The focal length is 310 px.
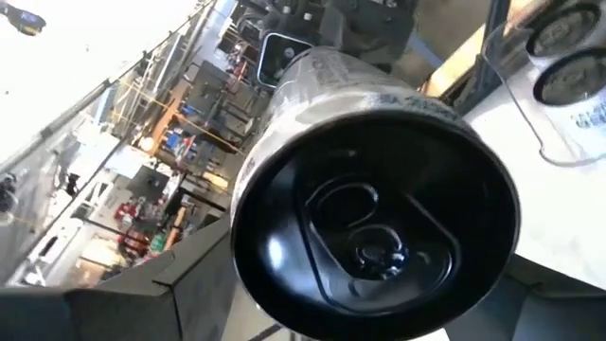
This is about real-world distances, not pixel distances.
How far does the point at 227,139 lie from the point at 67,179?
6.889ft

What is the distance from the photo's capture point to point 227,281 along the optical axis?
86 millimetres

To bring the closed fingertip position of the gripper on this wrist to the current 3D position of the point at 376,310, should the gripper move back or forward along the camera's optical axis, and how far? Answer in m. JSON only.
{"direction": "back", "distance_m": 0.038}

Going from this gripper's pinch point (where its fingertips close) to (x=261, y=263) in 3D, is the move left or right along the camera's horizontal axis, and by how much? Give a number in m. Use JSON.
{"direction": "left", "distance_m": 0.020}

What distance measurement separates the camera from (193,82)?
456.6 cm

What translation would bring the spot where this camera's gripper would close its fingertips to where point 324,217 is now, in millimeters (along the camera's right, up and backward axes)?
(-6, 10, 44)

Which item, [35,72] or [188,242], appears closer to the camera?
[188,242]

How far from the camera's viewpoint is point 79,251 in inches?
147.55

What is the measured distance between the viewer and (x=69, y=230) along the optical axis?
3.766 metres

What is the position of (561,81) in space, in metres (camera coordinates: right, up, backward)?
(0.210, 0.075, -0.249)

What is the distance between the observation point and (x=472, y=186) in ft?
0.204

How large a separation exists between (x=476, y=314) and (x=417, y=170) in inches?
1.52

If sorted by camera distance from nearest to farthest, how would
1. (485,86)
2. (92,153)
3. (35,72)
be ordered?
1. (485,86)
2. (35,72)
3. (92,153)

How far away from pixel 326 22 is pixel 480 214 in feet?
0.584

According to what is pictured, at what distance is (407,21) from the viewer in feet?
0.637

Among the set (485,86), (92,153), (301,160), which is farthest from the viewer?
(92,153)

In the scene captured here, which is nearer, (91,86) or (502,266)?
(502,266)

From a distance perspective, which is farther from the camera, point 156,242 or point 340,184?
point 156,242

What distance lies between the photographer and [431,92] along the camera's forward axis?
639mm

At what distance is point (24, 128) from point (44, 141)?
0.953ft

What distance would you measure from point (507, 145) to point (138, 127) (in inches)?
184.12

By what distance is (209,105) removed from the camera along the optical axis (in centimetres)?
461.6

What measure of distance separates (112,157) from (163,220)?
108.5 centimetres

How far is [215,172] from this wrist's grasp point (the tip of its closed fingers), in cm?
459.9

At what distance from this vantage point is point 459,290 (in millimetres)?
69

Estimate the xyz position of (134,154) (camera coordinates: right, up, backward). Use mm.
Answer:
(-2345, 257, -4197)

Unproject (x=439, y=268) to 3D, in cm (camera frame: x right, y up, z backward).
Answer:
(3.0, -2.1, -6.8)
